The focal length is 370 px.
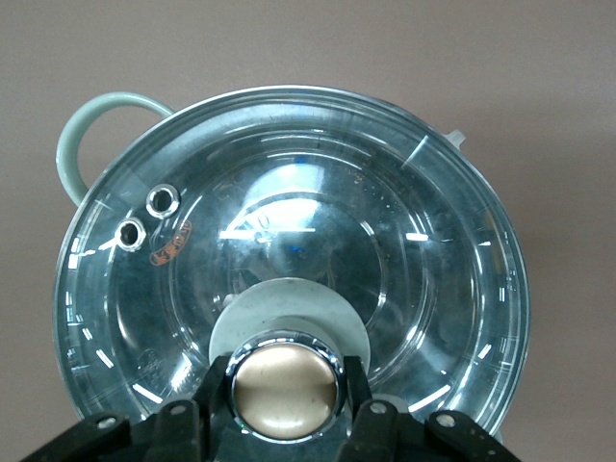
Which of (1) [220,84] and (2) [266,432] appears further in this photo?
(1) [220,84]

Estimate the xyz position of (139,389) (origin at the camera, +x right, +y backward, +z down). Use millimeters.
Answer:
(-98, -212, 88)

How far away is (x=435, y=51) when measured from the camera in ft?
0.997

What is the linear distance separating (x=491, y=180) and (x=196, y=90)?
0.848 feet

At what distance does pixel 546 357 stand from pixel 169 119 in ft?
1.216

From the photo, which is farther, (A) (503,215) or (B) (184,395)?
(B) (184,395)

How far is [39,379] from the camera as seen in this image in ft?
1.092

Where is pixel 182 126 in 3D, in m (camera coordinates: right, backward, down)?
(-0.062, -0.179, -0.052)

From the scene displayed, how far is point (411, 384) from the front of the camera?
215mm

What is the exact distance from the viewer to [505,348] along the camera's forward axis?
0.195 meters

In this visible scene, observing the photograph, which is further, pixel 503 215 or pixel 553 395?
pixel 553 395

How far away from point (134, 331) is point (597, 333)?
389mm

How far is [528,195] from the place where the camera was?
1.056 feet

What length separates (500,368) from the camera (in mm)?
196

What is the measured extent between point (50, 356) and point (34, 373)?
2.2cm

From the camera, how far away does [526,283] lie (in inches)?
7.36

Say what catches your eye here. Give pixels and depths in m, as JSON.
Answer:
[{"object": "tan knob", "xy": [284, 390], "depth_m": 0.131}]

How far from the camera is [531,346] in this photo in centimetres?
34.1
